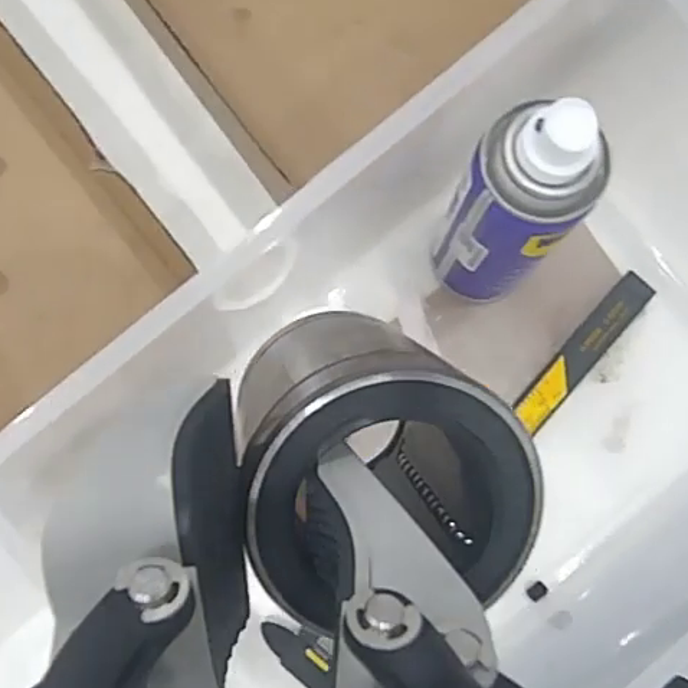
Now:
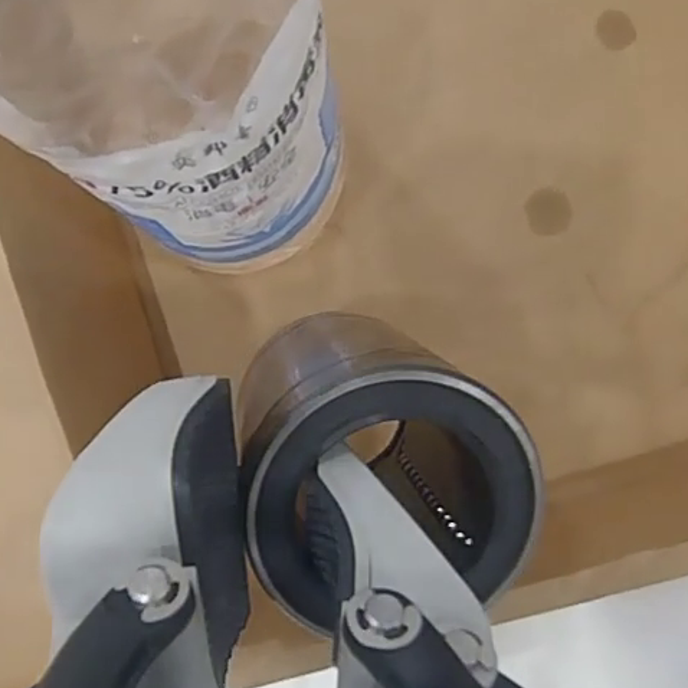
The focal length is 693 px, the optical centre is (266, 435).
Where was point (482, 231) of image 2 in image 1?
out of view
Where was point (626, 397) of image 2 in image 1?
hidden
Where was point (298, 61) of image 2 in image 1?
out of view
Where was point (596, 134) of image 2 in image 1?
[5, 227]
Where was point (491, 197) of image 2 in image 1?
out of view
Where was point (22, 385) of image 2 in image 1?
out of view
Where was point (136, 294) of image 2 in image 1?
out of view
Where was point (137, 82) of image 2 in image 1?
out of view
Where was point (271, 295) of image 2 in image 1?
out of view
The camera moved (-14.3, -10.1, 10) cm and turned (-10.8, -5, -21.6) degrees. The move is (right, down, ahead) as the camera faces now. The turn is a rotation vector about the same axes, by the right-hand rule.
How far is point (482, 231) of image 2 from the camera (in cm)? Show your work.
In image 1: out of view, so can't triangulate
Depth by eye ≈ 21.6 cm
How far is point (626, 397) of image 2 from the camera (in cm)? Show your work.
In image 1: hidden, so can't triangulate
Depth by eye ≈ 21.5 cm
